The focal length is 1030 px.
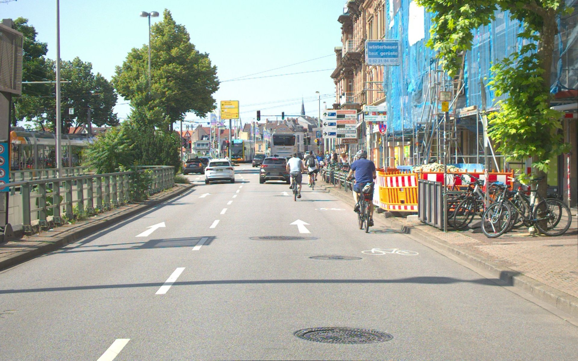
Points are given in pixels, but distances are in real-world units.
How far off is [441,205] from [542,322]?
1219 centimetres

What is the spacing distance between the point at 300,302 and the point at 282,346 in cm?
258

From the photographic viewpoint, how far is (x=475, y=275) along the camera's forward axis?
13960mm

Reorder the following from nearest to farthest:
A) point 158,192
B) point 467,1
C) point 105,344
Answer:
point 105,344, point 467,1, point 158,192

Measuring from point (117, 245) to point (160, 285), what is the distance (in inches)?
280

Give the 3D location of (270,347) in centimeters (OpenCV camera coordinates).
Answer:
(-13, 137, 831)

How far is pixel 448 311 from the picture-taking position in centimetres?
1070

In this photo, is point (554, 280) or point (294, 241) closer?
point (554, 280)

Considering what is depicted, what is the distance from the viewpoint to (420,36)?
4156 cm

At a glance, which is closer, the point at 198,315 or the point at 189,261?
the point at 198,315

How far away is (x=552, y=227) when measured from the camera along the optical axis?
1892 cm

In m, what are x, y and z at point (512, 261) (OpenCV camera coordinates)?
(3.18, 1.19, 14.54)

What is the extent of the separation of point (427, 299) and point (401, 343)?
2960 millimetres

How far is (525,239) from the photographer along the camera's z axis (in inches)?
705

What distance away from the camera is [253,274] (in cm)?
1370

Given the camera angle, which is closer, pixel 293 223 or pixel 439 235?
pixel 439 235

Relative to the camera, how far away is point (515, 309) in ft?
35.9

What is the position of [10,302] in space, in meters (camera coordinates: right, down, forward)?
(-3.10, 1.40, 11.59)

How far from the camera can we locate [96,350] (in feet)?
27.4

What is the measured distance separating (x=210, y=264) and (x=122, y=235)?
7.33 metres

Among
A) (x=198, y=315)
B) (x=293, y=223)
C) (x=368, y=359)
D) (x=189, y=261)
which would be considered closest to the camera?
(x=368, y=359)

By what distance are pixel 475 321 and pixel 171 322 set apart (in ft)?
9.65

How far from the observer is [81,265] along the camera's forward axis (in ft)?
51.3
